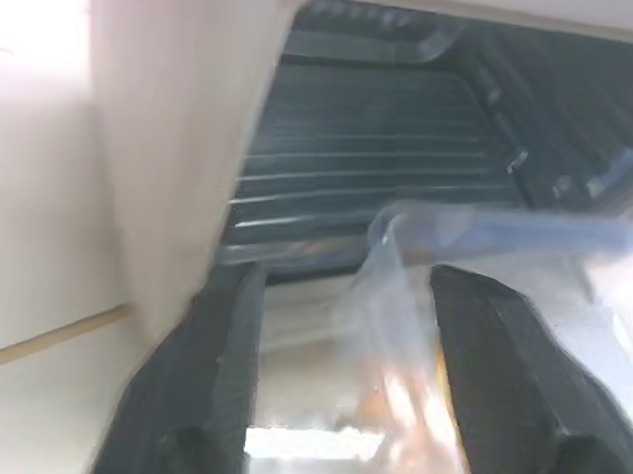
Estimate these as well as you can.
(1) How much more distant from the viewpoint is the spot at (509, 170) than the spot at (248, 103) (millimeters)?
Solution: 210mm
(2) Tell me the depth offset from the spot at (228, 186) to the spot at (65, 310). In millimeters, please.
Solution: 86mm
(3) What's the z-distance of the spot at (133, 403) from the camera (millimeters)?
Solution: 60mm
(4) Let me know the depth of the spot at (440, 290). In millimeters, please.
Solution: 95mm
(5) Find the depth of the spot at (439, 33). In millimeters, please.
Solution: 359mm
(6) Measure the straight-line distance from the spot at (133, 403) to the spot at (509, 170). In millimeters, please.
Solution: 309mm
